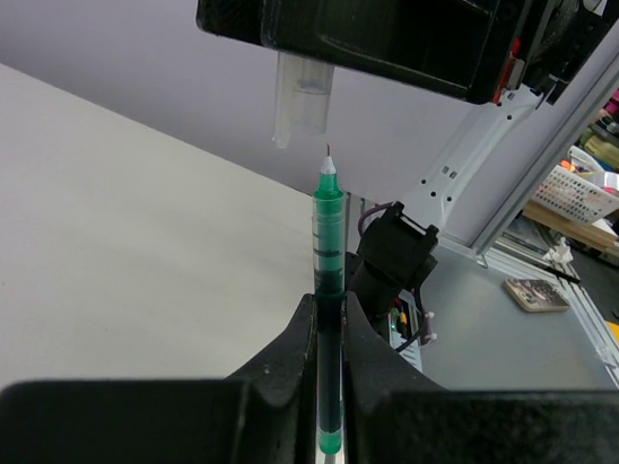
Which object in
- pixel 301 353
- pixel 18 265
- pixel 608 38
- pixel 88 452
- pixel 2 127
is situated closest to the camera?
pixel 88 452

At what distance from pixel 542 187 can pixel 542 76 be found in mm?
830

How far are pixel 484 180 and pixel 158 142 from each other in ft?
1.862

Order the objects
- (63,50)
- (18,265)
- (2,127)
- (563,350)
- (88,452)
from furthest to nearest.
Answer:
(63,50) → (563,350) → (2,127) → (18,265) → (88,452)

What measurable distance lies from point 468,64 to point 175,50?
0.714 meters

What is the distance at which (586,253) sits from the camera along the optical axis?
3862 millimetres

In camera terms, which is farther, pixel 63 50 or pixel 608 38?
pixel 63 50

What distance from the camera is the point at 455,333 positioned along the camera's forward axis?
2.071ft

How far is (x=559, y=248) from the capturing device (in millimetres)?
1017

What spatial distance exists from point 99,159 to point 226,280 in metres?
0.262

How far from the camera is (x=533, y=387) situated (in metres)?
0.602

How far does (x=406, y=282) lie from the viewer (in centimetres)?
50.2

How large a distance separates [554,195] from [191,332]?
35.01 inches

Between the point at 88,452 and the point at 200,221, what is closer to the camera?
the point at 88,452

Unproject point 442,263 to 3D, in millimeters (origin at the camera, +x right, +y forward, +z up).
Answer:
(238, 781, -57)

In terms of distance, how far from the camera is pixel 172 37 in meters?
0.736

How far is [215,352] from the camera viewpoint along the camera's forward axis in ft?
1.460

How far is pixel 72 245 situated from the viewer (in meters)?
0.483

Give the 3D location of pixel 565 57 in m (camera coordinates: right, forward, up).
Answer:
(0.143, 0.241, 0.098)

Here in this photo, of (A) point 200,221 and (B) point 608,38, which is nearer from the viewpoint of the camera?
(A) point 200,221

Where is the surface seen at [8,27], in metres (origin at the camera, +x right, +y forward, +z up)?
(-0.490, 0.756, 0.333)

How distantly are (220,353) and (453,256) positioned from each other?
1.730 feet

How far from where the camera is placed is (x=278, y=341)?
102 millimetres
